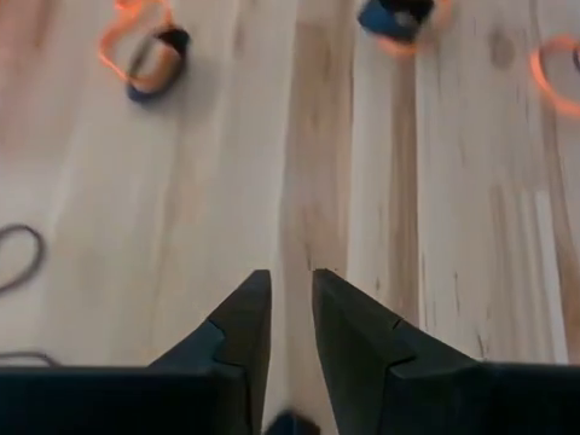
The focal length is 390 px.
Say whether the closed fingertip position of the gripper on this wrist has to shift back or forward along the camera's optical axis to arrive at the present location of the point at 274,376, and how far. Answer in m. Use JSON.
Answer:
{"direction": "forward", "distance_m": 0.109}

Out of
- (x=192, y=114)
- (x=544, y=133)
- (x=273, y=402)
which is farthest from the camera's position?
(x=544, y=133)

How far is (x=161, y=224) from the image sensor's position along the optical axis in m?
0.236

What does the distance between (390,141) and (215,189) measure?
121mm

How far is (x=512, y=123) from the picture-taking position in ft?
0.924

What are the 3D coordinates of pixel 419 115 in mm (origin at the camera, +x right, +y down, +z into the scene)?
(89, -70, 276)

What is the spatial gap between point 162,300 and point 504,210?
0.222m

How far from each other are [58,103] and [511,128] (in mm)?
310

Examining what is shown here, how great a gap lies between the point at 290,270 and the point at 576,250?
7.18 inches

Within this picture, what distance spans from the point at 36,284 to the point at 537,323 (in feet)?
0.978

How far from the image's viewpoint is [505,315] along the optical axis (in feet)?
0.796

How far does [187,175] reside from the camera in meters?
0.246

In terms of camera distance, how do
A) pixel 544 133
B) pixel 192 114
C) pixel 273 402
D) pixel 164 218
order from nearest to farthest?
pixel 273 402, pixel 164 218, pixel 192 114, pixel 544 133

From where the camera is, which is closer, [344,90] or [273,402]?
[273,402]

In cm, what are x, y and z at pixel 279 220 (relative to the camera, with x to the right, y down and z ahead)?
(-0.7, 0.2, 24.5)

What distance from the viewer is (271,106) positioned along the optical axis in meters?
0.267

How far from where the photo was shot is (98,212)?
234 millimetres

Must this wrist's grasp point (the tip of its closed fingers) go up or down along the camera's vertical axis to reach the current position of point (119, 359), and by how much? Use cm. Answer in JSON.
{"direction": "down", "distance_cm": 6.0}

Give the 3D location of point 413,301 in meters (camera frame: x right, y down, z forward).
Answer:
(0.073, 0.050, 0.239)

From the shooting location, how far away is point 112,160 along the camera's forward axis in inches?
9.61

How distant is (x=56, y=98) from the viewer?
252 mm

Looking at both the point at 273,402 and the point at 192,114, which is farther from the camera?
the point at 192,114

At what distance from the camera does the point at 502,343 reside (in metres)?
0.238

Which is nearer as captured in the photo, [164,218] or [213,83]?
[164,218]

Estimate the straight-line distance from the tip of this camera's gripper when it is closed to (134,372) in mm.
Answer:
78

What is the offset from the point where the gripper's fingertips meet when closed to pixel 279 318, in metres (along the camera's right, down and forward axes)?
(-0.008, 0.039, 0.118)

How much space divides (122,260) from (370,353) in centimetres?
19.7
